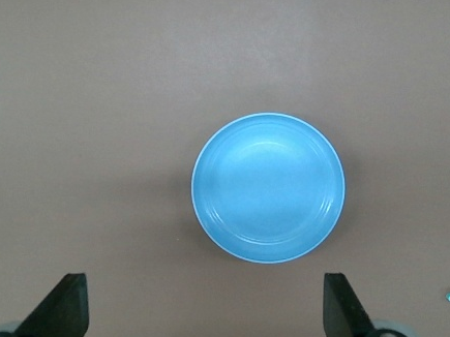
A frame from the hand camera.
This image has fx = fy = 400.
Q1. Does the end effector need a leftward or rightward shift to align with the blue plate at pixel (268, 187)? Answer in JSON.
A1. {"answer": "right"}

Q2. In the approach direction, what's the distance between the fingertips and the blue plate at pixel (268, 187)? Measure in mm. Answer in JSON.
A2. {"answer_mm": 370}

